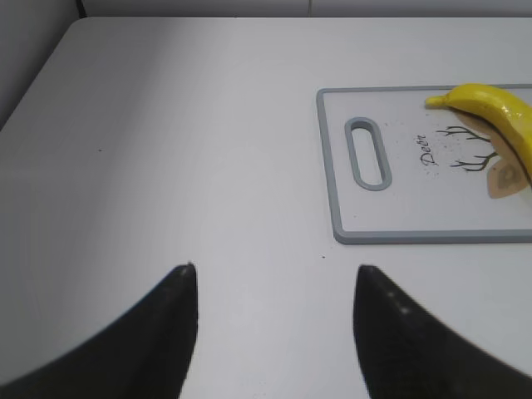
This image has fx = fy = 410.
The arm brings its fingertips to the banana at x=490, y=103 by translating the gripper 24.3 cm right, 0.0 cm up and 36.2 cm forward.
